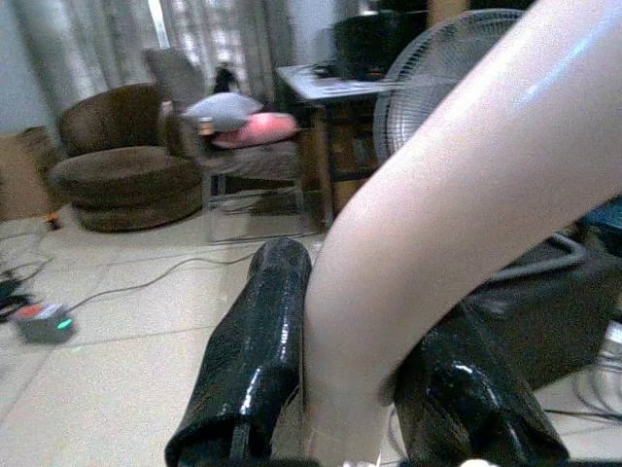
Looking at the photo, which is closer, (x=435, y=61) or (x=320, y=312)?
(x=320, y=312)

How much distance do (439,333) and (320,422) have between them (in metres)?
0.033

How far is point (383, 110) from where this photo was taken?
749 mm

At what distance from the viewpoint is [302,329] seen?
0.066 metres

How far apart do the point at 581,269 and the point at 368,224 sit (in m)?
0.973

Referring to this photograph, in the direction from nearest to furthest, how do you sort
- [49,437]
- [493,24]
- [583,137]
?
[583,137], [493,24], [49,437]

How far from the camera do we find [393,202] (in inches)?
2.28

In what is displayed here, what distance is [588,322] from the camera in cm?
87.7

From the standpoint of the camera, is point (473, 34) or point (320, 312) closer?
point (320, 312)

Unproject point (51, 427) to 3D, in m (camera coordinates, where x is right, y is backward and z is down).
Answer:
(-0.616, -0.920, 0.474)

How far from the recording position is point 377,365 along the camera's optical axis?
65 mm

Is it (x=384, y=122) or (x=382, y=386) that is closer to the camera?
(x=382, y=386)

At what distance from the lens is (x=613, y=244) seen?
0.982 metres

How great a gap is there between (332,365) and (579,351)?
107.9 centimetres

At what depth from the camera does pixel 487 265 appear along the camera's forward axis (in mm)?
59

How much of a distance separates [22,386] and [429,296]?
1.331 metres

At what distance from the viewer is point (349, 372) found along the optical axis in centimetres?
6.6

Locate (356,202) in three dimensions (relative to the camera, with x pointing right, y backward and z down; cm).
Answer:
(0.7, -6.4, -0.4)

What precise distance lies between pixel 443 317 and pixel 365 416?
27 mm

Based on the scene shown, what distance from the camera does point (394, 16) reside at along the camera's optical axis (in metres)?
1.023

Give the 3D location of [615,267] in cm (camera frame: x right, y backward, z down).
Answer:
(66.4, -85.0, 8.7)

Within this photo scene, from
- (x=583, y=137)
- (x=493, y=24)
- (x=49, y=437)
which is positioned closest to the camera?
(x=583, y=137)

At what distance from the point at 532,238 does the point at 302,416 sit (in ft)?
0.151
